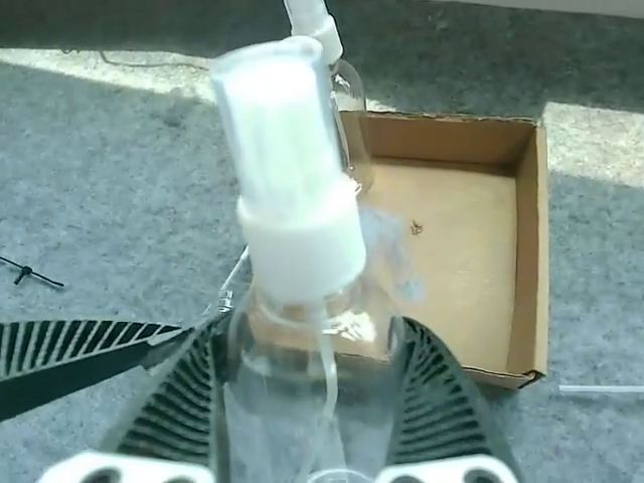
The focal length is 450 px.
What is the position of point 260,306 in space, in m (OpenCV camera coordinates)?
(-0.017, 0.015, 0.103)

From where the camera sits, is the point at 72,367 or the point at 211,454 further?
the point at 72,367

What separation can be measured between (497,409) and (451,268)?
0.084 meters

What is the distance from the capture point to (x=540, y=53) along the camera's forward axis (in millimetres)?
357

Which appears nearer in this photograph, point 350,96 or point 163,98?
point 350,96

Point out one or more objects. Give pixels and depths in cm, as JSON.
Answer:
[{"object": "capped bottle", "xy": [297, 261], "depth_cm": 9.3}, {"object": "cardboard box", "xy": [529, 253], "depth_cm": 25.3}]

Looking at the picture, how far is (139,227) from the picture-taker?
33.0 centimetres

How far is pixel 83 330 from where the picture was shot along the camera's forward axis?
0.473 ft

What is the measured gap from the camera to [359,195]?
31.4 cm

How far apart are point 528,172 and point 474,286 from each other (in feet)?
0.252

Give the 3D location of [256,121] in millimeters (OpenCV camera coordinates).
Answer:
(-14, -21, 79)

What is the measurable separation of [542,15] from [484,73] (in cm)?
8.2

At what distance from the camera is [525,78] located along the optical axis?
1.138ft

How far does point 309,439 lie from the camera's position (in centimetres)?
10.8

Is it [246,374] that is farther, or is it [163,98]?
[163,98]

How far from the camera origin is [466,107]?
1.121ft

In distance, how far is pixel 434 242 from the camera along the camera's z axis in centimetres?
29.1

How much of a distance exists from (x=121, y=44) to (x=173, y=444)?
0.453 meters
